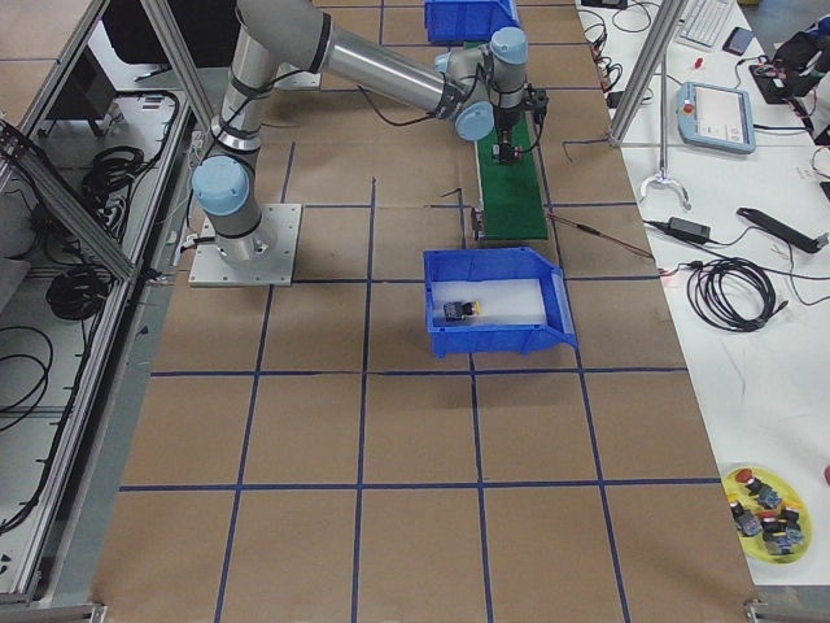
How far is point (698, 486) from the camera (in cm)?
93.4
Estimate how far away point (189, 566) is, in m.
0.88
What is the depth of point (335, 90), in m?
1.53
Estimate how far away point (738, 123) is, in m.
1.51
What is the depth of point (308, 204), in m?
1.30
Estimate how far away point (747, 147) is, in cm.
145.1
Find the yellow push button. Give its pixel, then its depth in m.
(453, 310), 1.073 m
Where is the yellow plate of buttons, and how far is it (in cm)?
(772, 510), 95.9 cm
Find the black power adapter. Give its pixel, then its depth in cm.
(695, 231), 131.5 cm
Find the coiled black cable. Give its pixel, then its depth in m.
(735, 293), 1.238 m
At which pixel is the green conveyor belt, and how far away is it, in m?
(511, 194), 1.233 m
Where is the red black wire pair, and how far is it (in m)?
(577, 225), 1.260 m
